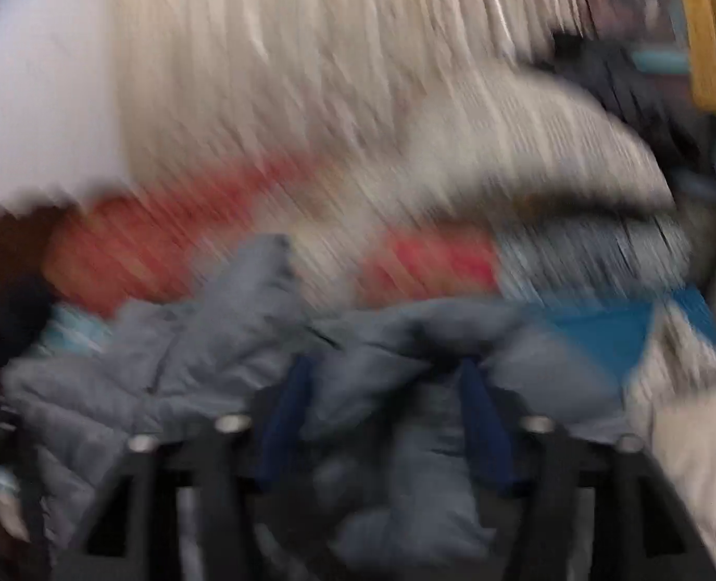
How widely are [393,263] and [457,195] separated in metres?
0.172

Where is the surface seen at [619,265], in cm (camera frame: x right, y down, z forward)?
(49.6, -4.8, 46.0)

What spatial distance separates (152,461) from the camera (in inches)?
2.37

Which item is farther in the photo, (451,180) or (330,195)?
(330,195)

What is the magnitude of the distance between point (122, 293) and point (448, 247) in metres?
0.811

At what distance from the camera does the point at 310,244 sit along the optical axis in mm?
613

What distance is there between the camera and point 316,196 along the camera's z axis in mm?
809

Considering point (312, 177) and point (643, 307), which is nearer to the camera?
point (643, 307)

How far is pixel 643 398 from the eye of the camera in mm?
288

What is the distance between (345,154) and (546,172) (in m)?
0.653

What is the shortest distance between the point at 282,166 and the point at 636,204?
38.70 inches

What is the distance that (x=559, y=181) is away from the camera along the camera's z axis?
454mm

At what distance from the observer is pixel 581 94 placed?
0.453m

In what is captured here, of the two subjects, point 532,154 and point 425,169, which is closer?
point 532,154

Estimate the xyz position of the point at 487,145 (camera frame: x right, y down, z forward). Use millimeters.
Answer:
(224, -258, 491)

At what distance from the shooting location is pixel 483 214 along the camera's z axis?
1.833 ft

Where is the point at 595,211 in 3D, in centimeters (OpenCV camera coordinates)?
(46.2, -15.7, 49.0)

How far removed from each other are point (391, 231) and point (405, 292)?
0.420 ft

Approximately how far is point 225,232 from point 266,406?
2.272 feet

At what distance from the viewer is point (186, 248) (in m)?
0.702

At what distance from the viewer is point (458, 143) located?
21.29 inches
